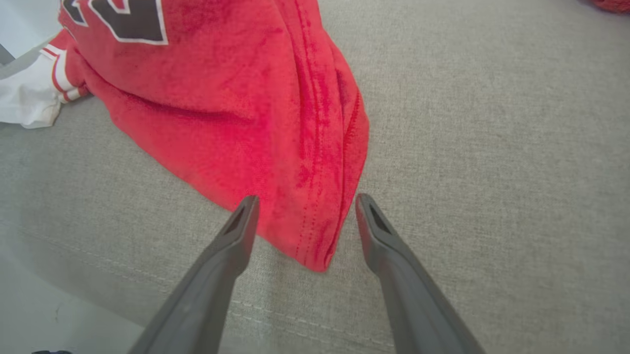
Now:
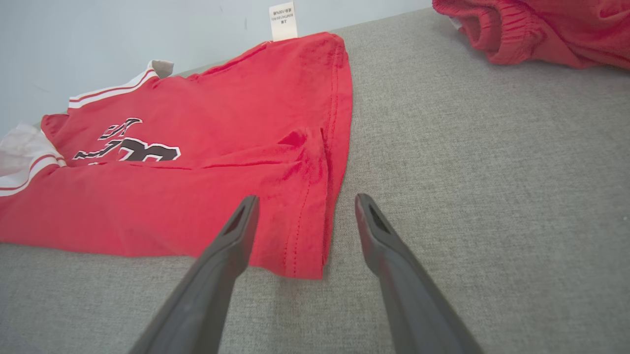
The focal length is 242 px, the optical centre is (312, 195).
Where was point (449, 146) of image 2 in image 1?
[569, 41]
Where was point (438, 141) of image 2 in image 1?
[561, 37]
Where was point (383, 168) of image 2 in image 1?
[515, 43]
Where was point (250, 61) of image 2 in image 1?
out of view
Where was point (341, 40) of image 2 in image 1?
out of view
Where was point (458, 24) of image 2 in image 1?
out of view
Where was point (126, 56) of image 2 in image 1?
out of view
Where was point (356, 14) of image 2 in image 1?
out of view
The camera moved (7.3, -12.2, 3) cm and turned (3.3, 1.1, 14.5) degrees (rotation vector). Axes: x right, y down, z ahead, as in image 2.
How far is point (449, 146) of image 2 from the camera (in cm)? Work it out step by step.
Same point in image 1: (569, 41)
Lens distortion: too large to triangulate
Depth by eye ≈ 15.3 cm
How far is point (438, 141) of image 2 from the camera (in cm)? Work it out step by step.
Same point in image 1: (561, 37)
Lens distortion: too large to triangulate
Depth by eye ≈ 15.7 cm
